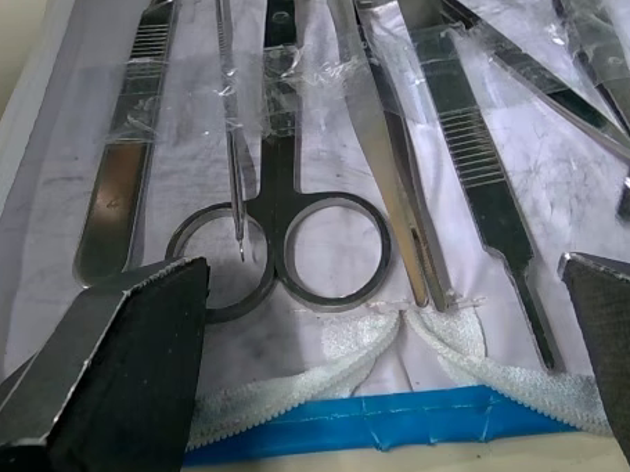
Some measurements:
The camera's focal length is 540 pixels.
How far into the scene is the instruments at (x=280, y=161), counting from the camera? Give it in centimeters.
Somewhere near 11.6 cm.
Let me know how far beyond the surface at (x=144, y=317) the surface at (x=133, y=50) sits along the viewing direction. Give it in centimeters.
The surface at (x=133, y=50) is 7.0 cm farther back.
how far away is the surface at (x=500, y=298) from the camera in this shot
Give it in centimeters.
The depth is 9.2 cm.
